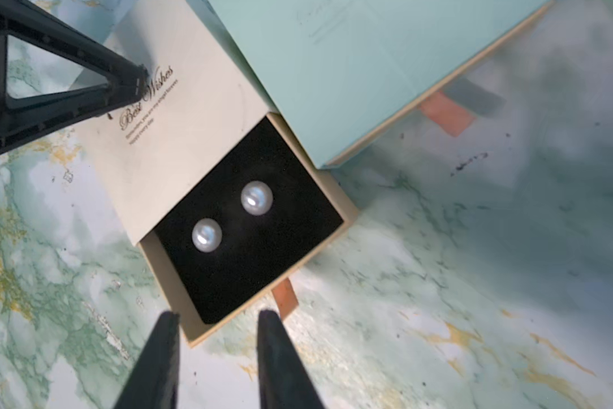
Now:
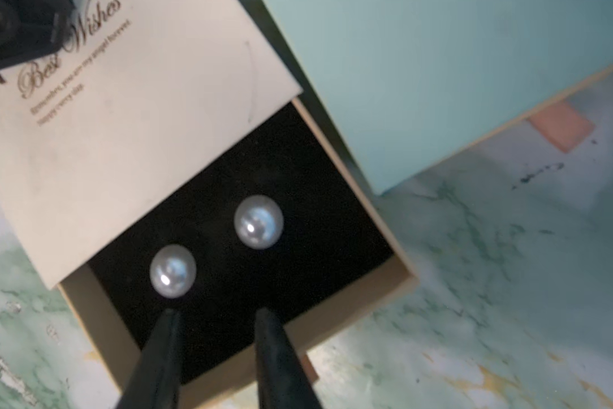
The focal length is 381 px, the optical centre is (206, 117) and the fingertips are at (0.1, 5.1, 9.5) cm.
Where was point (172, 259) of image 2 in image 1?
[205, 226]
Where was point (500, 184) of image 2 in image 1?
[441, 173]
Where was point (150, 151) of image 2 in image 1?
[188, 155]
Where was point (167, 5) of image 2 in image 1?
[196, 69]
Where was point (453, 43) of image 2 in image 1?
[353, 70]
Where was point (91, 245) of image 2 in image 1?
[156, 217]
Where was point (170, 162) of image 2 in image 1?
[199, 160]
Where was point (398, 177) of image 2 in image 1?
[330, 157]
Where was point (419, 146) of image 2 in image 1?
[341, 135]
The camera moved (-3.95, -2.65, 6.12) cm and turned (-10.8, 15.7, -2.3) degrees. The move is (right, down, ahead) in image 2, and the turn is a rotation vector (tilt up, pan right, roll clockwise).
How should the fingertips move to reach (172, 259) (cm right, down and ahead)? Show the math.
In image 1: (205, 226)
Lens distortion: small
Without the rotation = (205, 226) rotated by (10.8, -15.7, 2.3) degrees = (96, 152)
Parallax in y = 152 − 259 = -107 px
Pixels from centre = 152 − 117 = 35 px
Depth = (focal length × move down − pixels from centre × move ahead) ÷ parallax = (381 × (-2.65) − 35 × 6.12) ÷ (-107) = (-1009.65 − 214.2) ÷ (-107) = -1223.85 ÷ (-107) = 11.4 cm
Right of the camera ≈ -1.0 cm
Down from the camera ≈ 4.0 cm
Offset = (right, down, depth) − fingertips = (-1.0, 4.0, 11.4) − (0.1, 5.1, 9.5) = (-1.1, -1.1, 1.9) cm
Between the fingers? no
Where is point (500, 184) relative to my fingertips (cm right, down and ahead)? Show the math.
In image 1: (441, 173)
Lens distortion: small
Without the rotation = (441, 173) rotated by (10.8, -15.7, 2.3) degrees = (313, 104)
Parallax in x = 313 − 500 = -187 px
Pixels from centre = 313 − 206 = 107 px
Depth = (focal length × move right − pixels from centre × move ahead) ÷ parallax = (381 × (-3.95) − 107 × 6.12) ÷ (-187) = (-1504.95 − 654.84) ÷ (-187) = -2159.79 ÷ (-187) = 11.5 cm
Right of the camera = (x − centre x) × depth ÷ focal length = (500 − 206) × 11.5 ÷ 381 = 8.9 cm
Down from the camera = (y − centre y) × depth ÷ focal length = (184 − 117) × 11.5 ÷ 381 = 2.0 cm
Offset = (right, down, depth) − fingertips = (8.9, 2.0, 11.5) − (0.1, 5.1, 9.5) = (8.8, -3.1, 2.0) cm
Between the fingers? no
